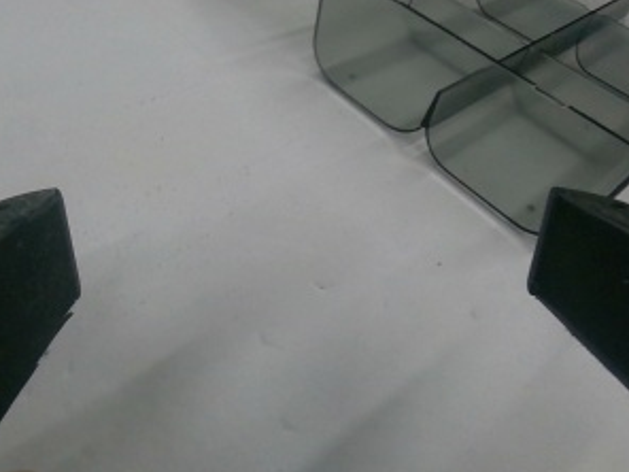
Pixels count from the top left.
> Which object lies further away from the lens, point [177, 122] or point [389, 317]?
point [177, 122]
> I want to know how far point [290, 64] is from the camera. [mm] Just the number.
199
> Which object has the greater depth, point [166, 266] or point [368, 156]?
point [368, 156]
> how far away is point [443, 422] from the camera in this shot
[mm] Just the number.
119
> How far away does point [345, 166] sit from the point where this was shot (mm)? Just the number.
167
